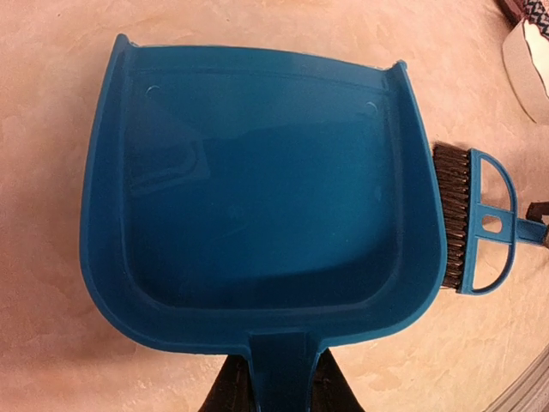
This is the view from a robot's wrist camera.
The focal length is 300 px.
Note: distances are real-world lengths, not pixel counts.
(1) Can you estimate how far point (477, 200) is from point (410, 389)? Answer in a sentence.
Solution: The real-world distance between point (410, 389) and point (477, 200) is approximately 144 millimeters.
(2) Depth estimate for point (183, 252), please. Tell me briefly.
Solution: The camera sees point (183, 252) at a depth of 96 millimeters.
(3) closer one? point (251, 175) / point (69, 64)
Answer in a sentence.
Solution: Comparing point (251, 175) and point (69, 64), the smaller distance from the camera belongs to point (251, 175).
(4) From this vantage point, how far off is point (410, 389)? Tell me briefly.
Solution: The depth at point (410, 389) is 177 millimeters.
(5) What's the depth to point (231, 263)? Answer in a sentence.
Solution: In this image, the depth of point (231, 263) is roughly 98 millimeters.
(6) Depth reading at point (477, 200)? Tell me briefly.
Solution: The camera sees point (477, 200) at a depth of 183 millimeters.
